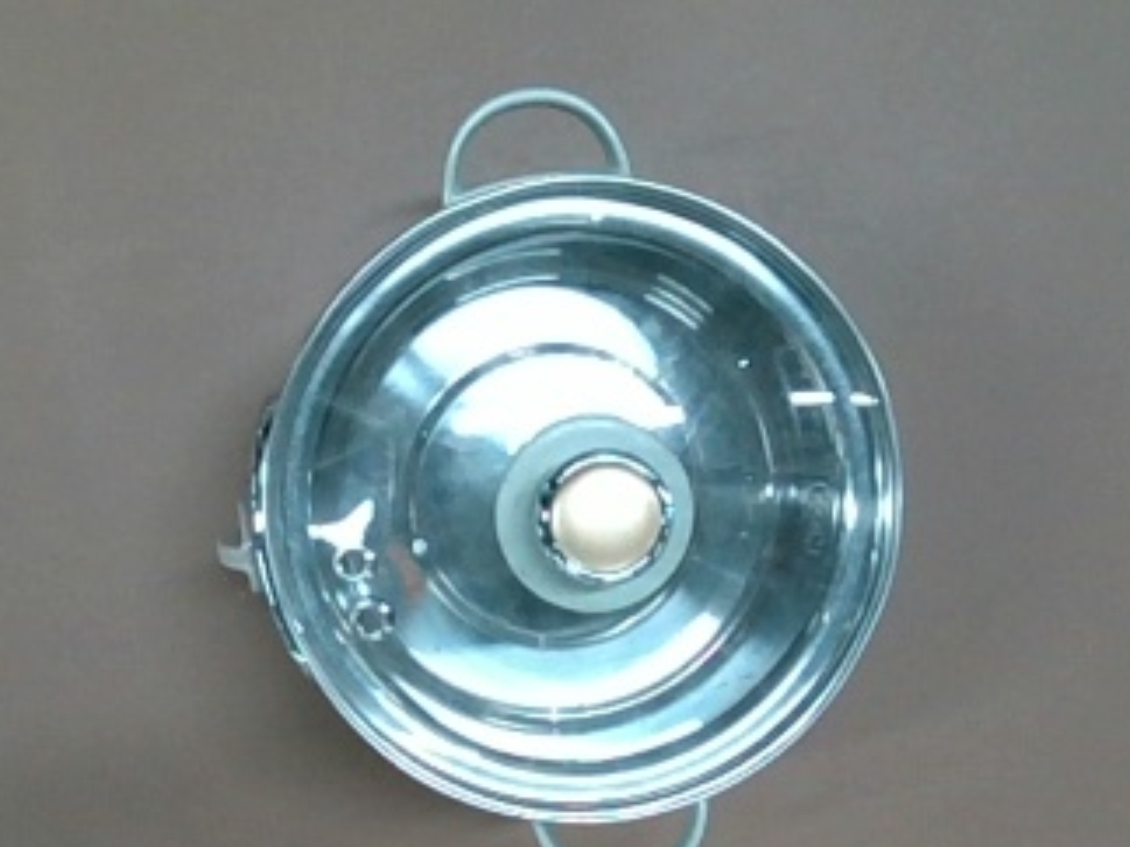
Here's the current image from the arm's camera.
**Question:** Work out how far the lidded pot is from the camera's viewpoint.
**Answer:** 0.458 m

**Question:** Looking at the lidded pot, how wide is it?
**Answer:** 0.243 m

